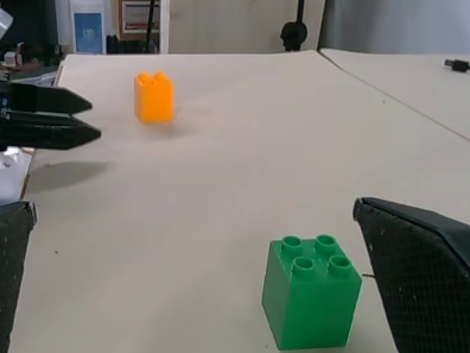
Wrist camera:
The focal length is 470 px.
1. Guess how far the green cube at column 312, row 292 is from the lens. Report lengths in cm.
Close to 19.5cm.
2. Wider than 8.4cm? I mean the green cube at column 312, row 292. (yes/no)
No.
